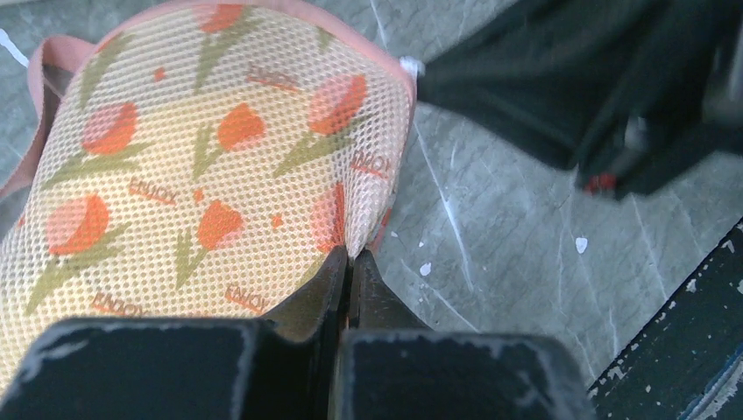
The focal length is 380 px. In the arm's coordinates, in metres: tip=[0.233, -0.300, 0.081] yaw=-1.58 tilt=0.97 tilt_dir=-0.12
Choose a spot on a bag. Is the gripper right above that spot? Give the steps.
Bag: pixel (222, 143)
Going straight down, the gripper lands at: (340, 250)
Offset right in the picture ≈ -0.055 m
Offset up in the picture ≈ 0.046 m
Picture right, in the arm's axes = (cos(yaw), sin(yaw)) = (cos(-1.58), sin(-1.58)) = (-0.009, -1.000)
Picture up, in the arm's axes = (-sin(yaw), cos(yaw)) = (1.000, -0.009)
Move = offset right · picture right + offset up · picture up = -0.055 · (-0.009, -1.000) + 0.046 · (1.000, -0.009) = (0.046, 0.055) m
Target = tip + move = (0.233, -0.300) + (0.046, 0.055) = (0.279, -0.245) m
Distance to move = √(0.046² + 0.055²) = 0.072 m
Lined up (within 0.02 m)? 0.072 ≥ 0.02, so no
